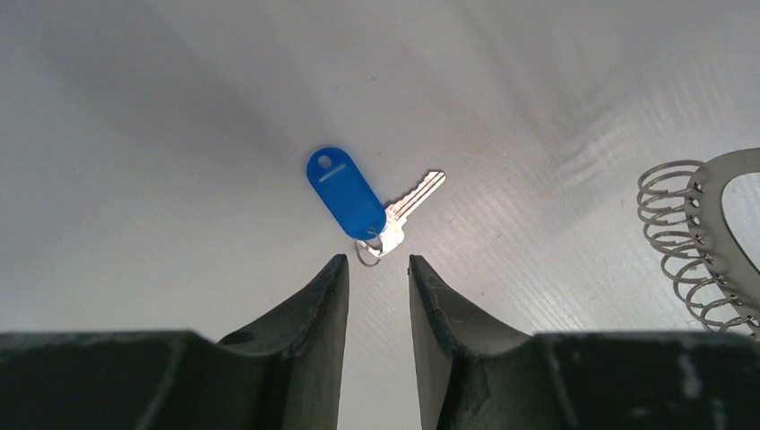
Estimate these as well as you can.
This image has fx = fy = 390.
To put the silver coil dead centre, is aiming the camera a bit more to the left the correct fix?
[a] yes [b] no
[b]

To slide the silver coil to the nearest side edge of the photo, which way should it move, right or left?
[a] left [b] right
[b]

